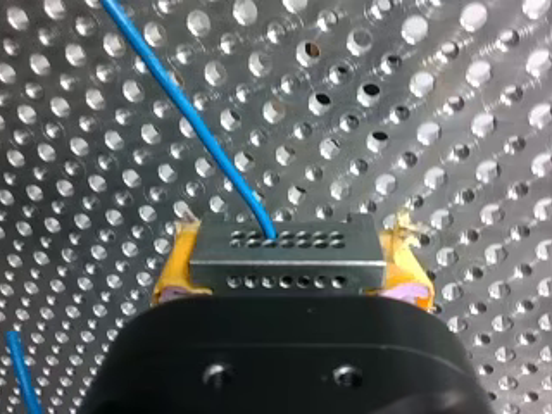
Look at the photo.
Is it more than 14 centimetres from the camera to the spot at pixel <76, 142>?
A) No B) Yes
B)

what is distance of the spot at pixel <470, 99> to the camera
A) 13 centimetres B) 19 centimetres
B)

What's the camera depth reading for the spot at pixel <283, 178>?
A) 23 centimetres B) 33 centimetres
A)

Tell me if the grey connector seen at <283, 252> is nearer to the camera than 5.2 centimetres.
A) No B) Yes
A)

